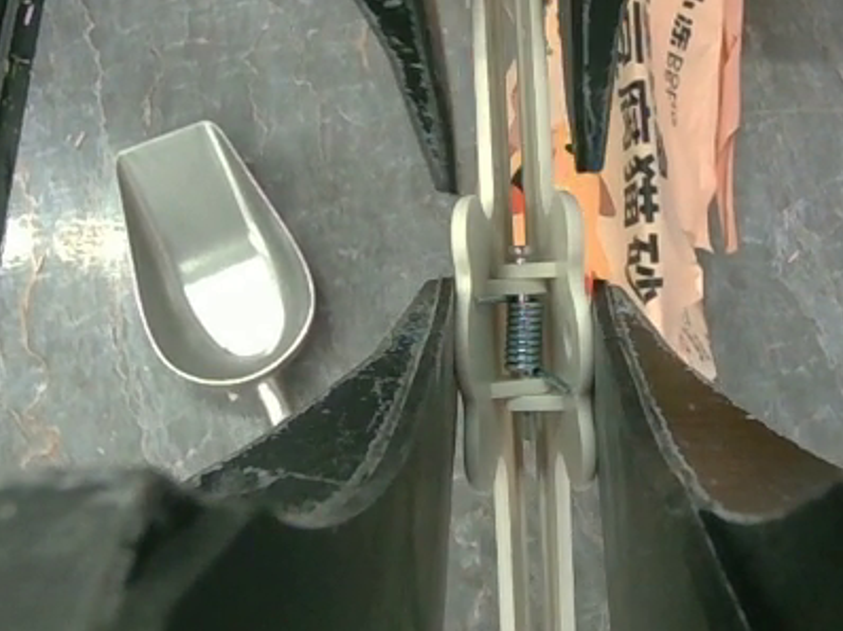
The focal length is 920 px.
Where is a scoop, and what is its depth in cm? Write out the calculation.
Pixel: (227, 299)
Endpoints: (140, 306), (301, 252)
Span in pixels = sqrt((301 - 140)^2 + (306 - 252)^2) = 170 px
Physical span: about 8.1 cm
Distance from the camera = focal length * physical span / span in pixels = 920 * 8.1 / 170 = 43.8 cm
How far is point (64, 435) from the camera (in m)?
0.451
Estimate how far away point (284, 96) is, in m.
0.522
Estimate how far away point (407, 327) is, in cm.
12.2
